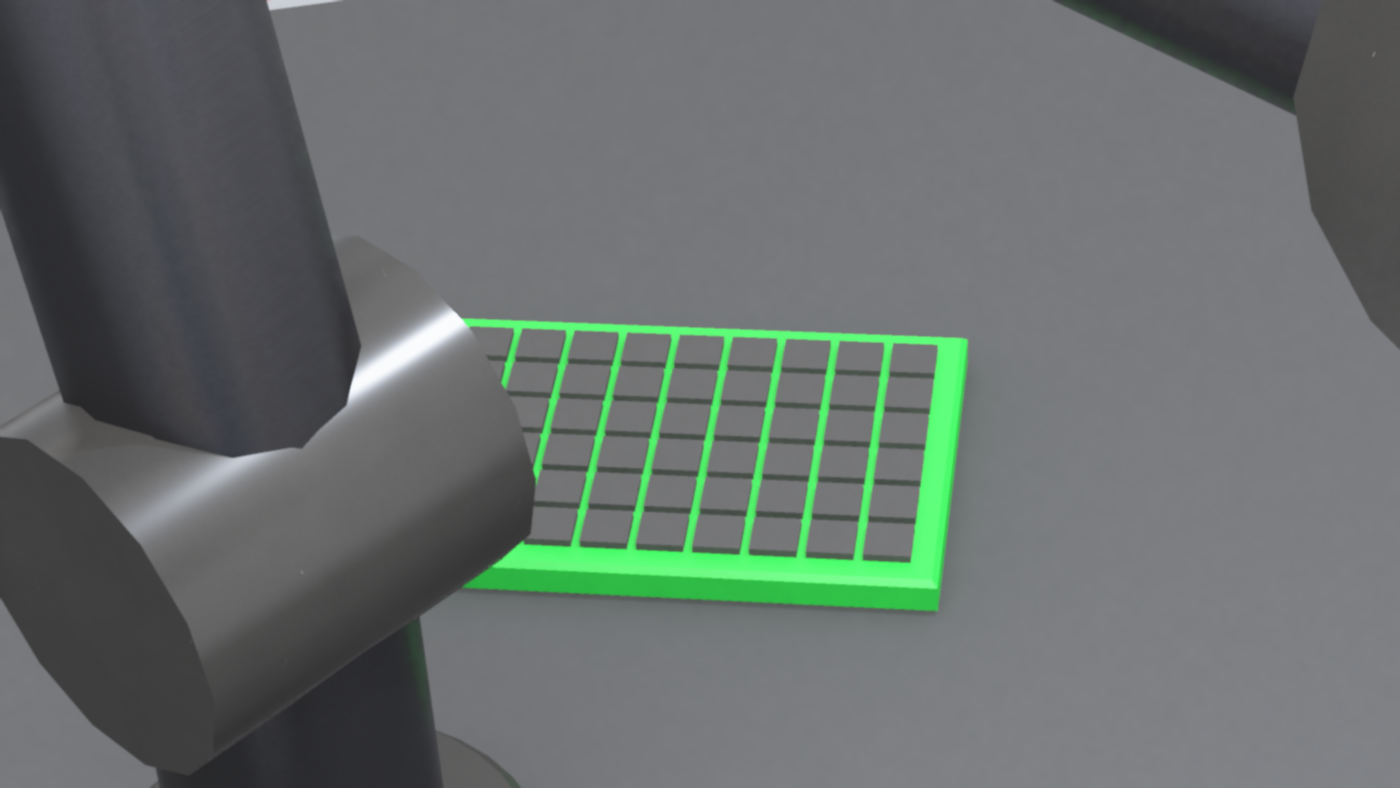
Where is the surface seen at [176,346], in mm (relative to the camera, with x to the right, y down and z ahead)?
(-133, -12, 959)

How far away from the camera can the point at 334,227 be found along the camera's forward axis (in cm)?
142.9

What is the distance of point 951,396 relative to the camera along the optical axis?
1.312 meters

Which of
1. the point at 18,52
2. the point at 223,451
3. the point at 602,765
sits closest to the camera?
the point at 18,52

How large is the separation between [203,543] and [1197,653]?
39.2 cm

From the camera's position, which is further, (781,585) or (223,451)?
(781,585)

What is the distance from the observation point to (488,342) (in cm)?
134.4

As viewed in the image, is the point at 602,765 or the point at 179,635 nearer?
the point at 179,635

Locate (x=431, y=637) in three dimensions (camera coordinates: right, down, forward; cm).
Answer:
(-8.9, 8.1, 125.3)

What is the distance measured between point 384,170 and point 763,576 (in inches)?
11.48

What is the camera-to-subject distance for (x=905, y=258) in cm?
139.6

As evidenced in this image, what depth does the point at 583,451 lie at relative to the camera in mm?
1295

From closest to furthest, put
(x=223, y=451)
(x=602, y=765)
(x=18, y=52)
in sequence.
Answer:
(x=18, y=52) < (x=223, y=451) < (x=602, y=765)

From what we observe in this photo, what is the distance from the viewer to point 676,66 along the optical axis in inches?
59.01

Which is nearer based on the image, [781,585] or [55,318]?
[55,318]

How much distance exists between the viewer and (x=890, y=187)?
143.0cm

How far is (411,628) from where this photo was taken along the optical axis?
3.461 feet

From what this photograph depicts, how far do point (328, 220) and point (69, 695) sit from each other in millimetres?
418

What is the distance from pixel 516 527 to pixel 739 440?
267 mm

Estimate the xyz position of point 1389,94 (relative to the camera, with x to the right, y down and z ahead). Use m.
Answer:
(0.122, -0.053, 0.666)

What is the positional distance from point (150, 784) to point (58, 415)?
25.2 centimetres

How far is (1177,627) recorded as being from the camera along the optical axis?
1.237 meters

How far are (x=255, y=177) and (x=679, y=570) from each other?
33.9cm
